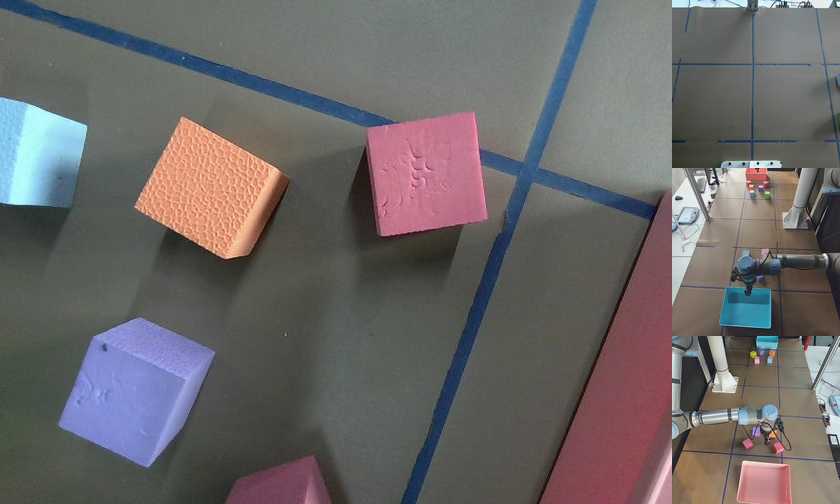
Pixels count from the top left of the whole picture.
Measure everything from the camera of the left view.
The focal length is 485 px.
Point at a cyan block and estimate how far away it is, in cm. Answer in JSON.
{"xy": [37, 153], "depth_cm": 29.3}
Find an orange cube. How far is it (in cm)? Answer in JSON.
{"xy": [209, 200], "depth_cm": 27.4}
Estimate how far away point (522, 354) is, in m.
0.328
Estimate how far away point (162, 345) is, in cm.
31.1
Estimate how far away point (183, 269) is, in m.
0.337
